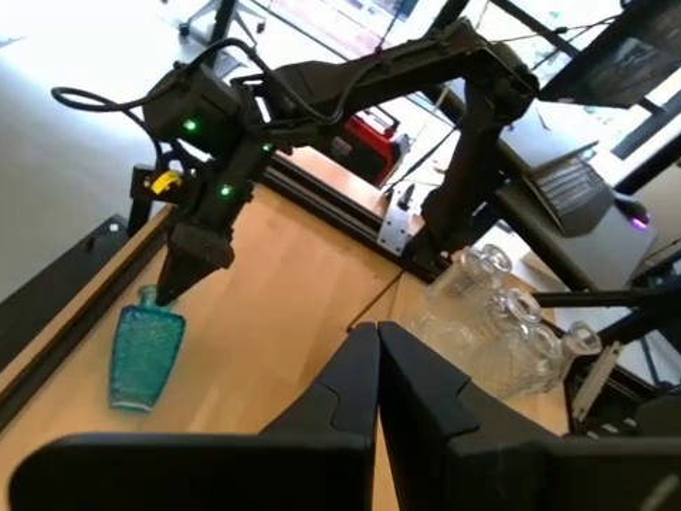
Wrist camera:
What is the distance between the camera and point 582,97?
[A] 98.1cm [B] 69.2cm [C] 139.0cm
A
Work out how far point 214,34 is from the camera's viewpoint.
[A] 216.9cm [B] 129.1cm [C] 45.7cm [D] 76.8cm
A
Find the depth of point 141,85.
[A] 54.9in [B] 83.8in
B
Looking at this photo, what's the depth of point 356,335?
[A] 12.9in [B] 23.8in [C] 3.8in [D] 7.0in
C
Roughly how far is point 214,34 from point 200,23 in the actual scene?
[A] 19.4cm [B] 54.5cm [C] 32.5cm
B
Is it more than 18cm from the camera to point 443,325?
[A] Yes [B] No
A
